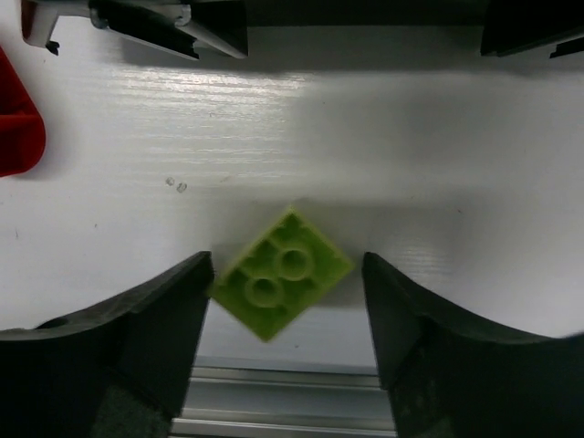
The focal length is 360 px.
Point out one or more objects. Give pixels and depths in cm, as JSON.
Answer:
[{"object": "lime green lego", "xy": [281, 272], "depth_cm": 13.2}]

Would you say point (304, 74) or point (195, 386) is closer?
point (304, 74)

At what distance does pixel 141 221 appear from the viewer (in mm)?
152

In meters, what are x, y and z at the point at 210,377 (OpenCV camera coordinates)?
(-0.045, 0.080, 0.177)

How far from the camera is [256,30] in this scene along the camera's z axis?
0.420 ft

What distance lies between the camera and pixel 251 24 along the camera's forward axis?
0.125 m

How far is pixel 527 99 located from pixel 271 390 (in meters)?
0.169

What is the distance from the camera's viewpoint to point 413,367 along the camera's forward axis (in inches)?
3.28

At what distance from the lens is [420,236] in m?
0.146

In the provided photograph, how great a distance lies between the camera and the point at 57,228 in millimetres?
156

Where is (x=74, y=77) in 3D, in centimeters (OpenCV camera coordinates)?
(-8.7, -5.4, 13.7)

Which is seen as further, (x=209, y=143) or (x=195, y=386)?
(x=195, y=386)

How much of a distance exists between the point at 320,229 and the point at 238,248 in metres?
0.036

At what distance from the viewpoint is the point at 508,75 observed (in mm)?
127

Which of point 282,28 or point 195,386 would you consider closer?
point 282,28

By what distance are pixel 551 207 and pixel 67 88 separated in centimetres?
19.5

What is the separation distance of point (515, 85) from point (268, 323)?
0.127 m

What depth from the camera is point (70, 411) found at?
0.063 meters
